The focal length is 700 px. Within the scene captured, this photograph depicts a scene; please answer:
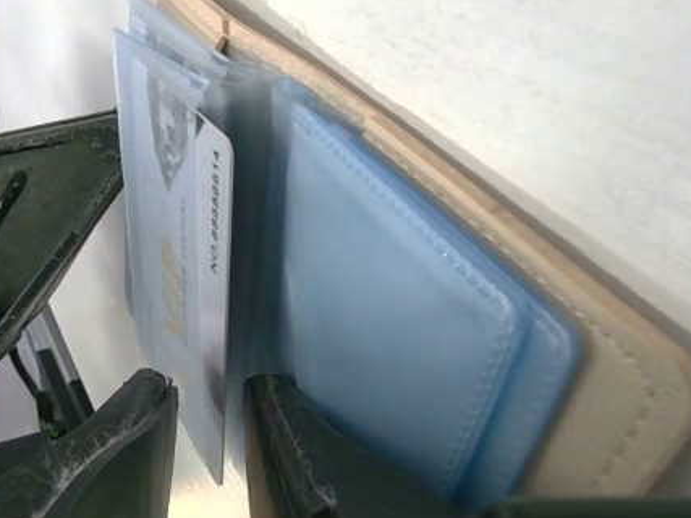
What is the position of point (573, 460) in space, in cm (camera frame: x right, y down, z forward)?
(2.6, 2.4, 8.6)

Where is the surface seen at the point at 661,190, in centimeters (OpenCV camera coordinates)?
(3.1, -0.7, 7.6)

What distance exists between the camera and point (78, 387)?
425 mm

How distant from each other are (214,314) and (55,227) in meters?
0.085

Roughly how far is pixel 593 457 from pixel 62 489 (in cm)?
6.1

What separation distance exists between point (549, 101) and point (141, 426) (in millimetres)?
72

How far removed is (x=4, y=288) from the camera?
194mm

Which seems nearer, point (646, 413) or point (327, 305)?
point (646, 413)

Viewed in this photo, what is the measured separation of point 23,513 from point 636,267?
70 millimetres

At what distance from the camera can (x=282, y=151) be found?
0.402 feet

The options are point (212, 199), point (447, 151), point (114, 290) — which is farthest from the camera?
point (114, 290)

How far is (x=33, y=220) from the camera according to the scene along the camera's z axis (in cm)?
19.2

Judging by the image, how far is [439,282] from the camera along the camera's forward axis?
0.307 ft

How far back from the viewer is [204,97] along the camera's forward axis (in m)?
0.126

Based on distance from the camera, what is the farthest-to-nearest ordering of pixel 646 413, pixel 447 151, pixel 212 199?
pixel 212 199
pixel 447 151
pixel 646 413

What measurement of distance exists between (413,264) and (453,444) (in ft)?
0.081

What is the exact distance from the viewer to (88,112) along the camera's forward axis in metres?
0.265

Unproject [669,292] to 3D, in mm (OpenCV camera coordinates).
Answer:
(32, 4, 77)

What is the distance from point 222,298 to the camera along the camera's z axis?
130 mm

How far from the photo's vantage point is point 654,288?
7.8 centimetres

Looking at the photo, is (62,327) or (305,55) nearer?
(305,55)

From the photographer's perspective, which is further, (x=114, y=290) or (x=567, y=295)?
(x=114, y=290)

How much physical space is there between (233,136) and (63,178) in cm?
8.7
